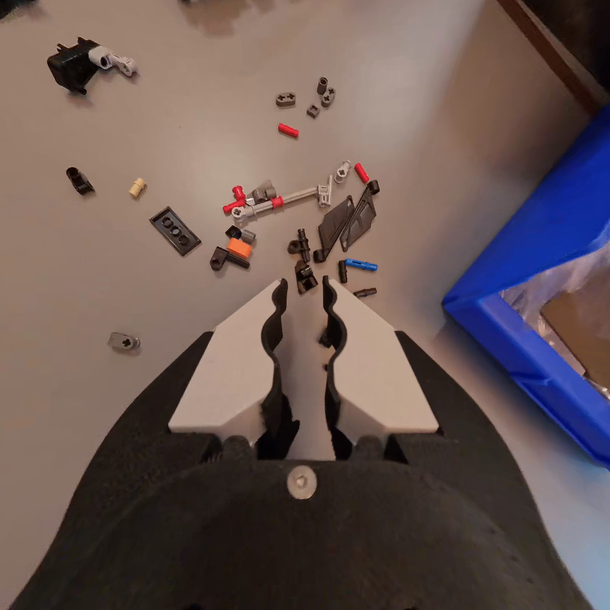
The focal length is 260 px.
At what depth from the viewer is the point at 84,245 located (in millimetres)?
164

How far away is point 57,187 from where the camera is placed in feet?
0.55

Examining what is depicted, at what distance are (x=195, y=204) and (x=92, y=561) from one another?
18.2cm

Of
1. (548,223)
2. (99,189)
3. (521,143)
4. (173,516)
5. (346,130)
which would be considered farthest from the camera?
(521,143)

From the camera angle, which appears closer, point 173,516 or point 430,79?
point 173,516

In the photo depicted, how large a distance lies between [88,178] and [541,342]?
0.974 feet

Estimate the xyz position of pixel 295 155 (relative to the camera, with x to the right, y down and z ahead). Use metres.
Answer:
(-0.007, -0.113, 0.194)

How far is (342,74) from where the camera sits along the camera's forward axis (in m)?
0.21

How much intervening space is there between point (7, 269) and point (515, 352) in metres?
0.30

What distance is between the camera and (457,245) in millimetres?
204

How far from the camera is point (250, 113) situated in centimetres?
19.3

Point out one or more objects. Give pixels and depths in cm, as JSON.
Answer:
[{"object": "blue bin", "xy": [528, 297], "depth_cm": 16.9}]

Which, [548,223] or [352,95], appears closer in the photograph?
[548,223]

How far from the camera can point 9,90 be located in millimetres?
170

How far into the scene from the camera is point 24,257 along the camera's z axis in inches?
6.23

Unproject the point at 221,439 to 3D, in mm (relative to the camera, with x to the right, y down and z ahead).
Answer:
(-21, 33, 63)

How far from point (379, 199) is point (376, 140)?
0.05 metres

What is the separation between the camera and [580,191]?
0.14 metres
